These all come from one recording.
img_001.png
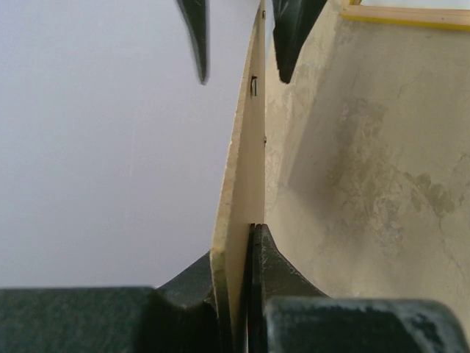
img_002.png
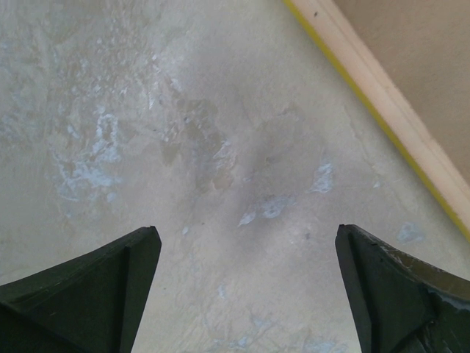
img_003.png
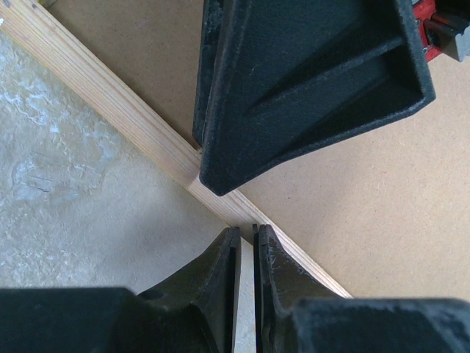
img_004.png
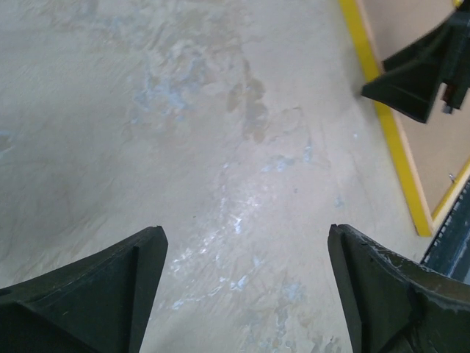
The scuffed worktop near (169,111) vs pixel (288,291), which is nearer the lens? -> The scuffed worktop near (169,111)
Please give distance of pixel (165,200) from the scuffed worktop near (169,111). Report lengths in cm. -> Roughly 6.5 centimetres
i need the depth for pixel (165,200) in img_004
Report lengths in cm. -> Roughly 23.3 centimetres
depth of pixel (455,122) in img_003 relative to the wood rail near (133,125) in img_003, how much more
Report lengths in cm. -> Roughly 7.2 centimetres
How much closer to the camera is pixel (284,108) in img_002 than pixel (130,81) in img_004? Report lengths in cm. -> 4.2 centimetres
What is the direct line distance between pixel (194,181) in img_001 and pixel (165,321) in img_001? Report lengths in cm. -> Roughly 63.1 centimetres
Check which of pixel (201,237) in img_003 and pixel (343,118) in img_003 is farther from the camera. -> Pixel (201,237) in img_003
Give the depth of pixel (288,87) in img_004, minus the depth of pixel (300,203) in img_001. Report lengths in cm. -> -24.7 centimetres
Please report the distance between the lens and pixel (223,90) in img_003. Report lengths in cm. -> Roughly 8.6 centimetres
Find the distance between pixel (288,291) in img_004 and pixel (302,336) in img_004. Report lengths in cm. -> Roughly 5.0 centimetres
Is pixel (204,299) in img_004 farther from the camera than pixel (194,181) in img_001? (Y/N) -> N
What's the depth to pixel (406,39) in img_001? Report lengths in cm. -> Roughly 39.2 centimetres
